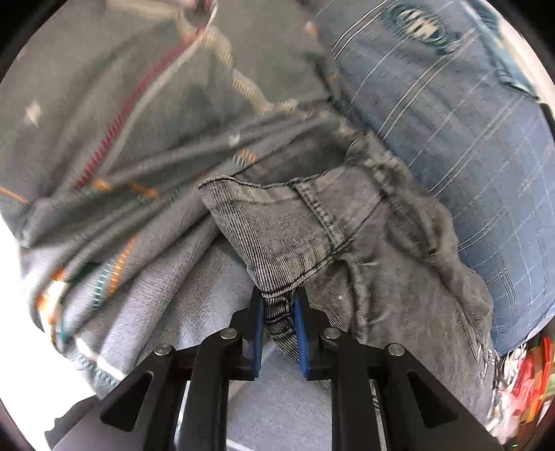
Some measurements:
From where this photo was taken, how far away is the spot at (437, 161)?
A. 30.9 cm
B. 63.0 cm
A
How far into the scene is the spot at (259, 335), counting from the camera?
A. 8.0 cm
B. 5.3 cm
A
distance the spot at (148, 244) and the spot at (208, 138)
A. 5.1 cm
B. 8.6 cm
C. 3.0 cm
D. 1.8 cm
B
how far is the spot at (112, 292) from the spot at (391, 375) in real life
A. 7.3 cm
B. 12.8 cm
B
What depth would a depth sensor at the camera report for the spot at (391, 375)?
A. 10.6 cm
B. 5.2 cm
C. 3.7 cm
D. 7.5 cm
B
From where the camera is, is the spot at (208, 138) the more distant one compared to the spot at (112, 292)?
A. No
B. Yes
B
